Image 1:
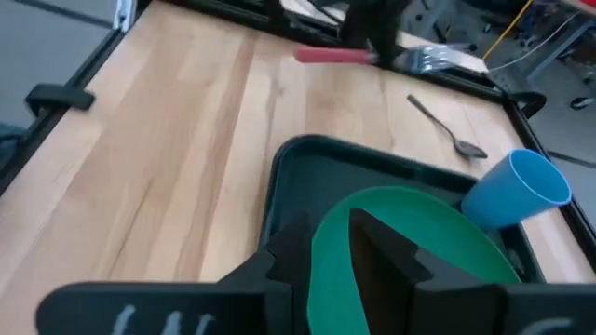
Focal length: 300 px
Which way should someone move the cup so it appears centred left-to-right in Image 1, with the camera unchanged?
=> left
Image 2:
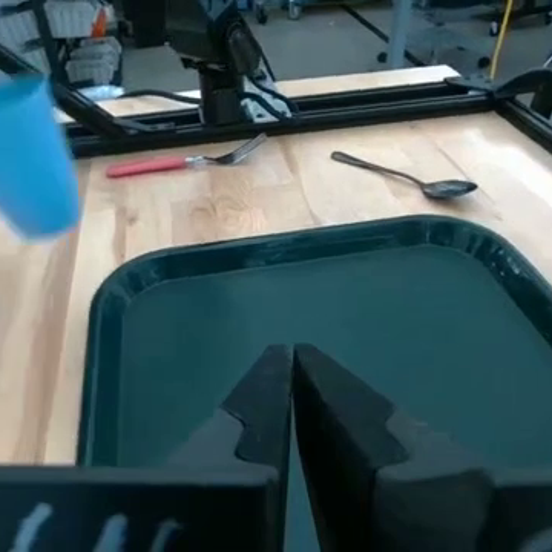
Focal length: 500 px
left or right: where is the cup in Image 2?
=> left
